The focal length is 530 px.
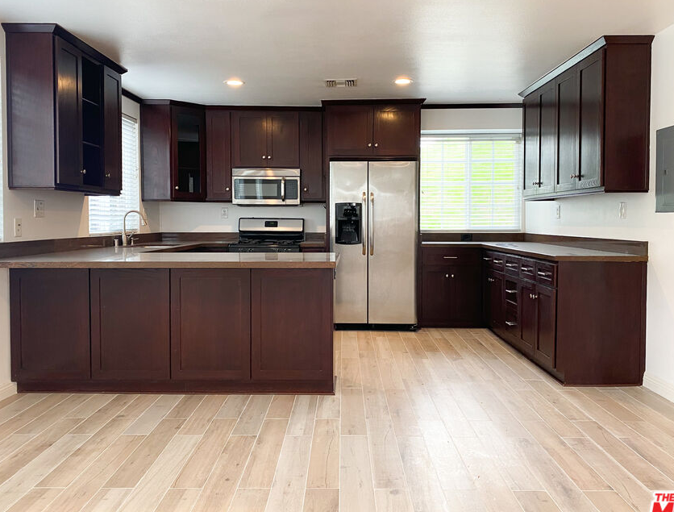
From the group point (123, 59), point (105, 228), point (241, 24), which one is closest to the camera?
point (241, 24)

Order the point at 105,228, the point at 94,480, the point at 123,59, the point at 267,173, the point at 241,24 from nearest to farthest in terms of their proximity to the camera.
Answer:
the point at 94,480 < the point at 241,24 < the point at 123,59 < the point at 105,228 < the point at 267,173

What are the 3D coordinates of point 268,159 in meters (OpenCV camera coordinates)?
(-0.76, -1.08, 5.91)

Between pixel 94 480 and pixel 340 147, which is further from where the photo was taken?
pixel 340 147

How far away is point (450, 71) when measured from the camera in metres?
4.49

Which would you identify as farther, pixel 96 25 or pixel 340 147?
pixel 340 147

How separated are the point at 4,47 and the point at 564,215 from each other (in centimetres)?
468

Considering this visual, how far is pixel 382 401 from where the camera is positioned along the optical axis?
11.2ft

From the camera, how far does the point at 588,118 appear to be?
3.93 metres

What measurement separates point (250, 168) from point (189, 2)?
2.91 metres

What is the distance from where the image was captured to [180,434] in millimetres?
2858

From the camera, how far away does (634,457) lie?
2589 millimetres

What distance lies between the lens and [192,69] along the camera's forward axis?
4.42 metres

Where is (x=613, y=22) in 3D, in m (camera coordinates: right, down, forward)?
(1.76, -1.49, 3.39)

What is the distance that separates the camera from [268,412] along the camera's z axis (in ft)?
10.5

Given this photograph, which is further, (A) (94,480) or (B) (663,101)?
(B) (663,101)

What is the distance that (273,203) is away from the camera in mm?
5923

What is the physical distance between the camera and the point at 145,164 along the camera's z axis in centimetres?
563

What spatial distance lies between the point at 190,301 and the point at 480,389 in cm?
203

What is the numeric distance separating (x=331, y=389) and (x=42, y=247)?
2.29 metres

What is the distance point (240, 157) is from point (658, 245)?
13.5 feet

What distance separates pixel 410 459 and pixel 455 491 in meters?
0.34

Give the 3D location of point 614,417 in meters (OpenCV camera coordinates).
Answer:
(1.62, 0.94, 3.15)
